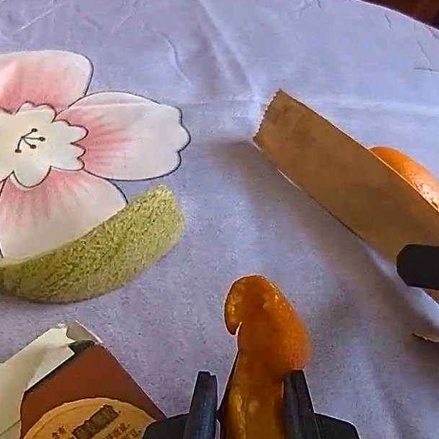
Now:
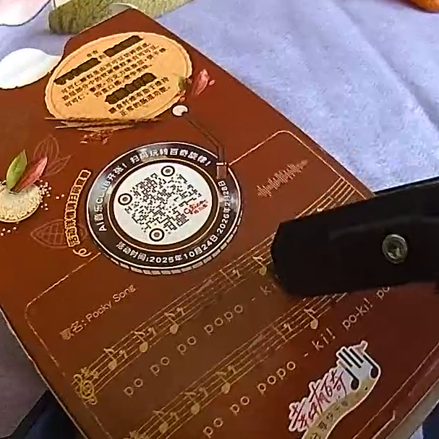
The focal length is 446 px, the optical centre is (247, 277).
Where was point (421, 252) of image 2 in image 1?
moved
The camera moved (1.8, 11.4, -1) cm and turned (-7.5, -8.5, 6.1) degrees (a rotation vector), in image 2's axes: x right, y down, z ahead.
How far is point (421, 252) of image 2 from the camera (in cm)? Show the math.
Match in image 1: it moved, so can't triangulate
Depth by eye: about 7.4 cm
